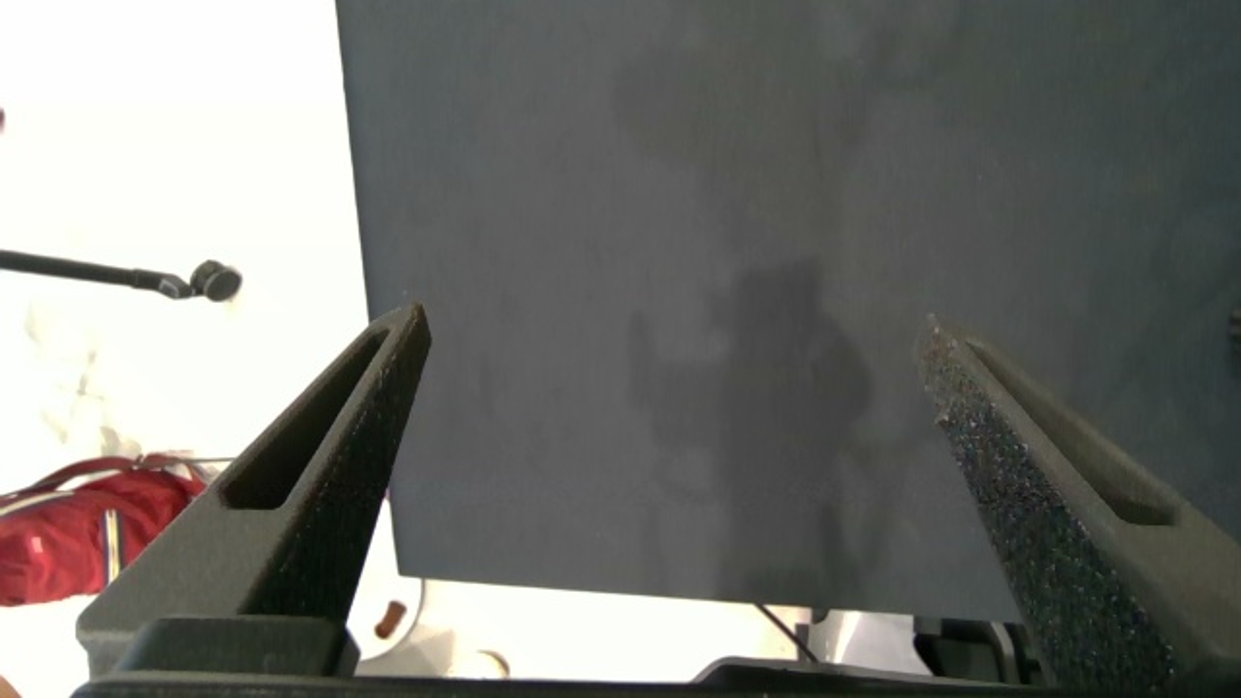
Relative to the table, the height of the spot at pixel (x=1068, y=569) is 27.8 centimetres.
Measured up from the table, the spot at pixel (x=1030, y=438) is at 26.6 centimetres.
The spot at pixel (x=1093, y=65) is 0.0 centimetres above the table.
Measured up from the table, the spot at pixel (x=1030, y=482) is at 26.9 centimetres.
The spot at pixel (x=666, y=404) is 0.0 centimetres above the table.
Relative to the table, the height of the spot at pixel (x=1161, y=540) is 28.1 centimetres.
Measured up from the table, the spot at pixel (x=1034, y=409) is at 25.8 centimetres.
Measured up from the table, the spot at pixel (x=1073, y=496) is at 27.6 centimetres.
